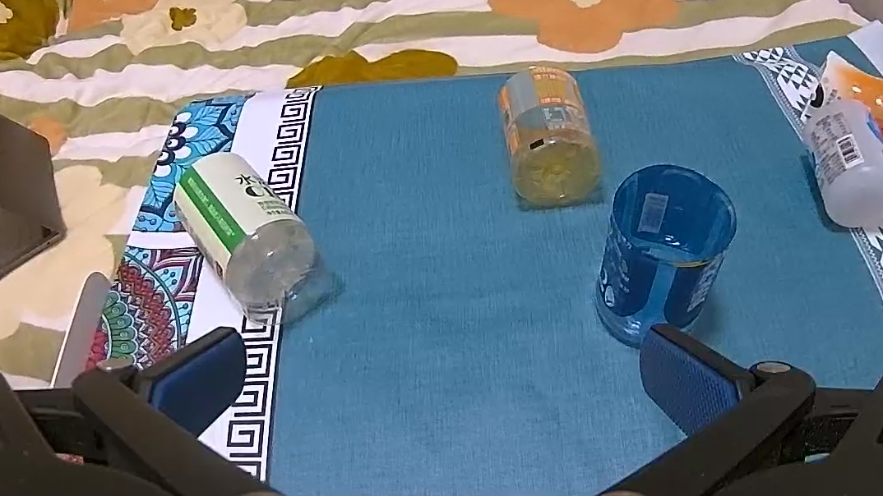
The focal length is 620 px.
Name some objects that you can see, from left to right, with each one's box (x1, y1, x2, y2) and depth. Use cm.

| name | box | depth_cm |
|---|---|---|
| clear bottle with green label | [174, 153, 318, 313] | 33.3 |
| clear jar with orange label | [498, 67, 600, 207] | 36.8 |
| blue plastic cup | [596, 164, 737, 347] | 33.0 |

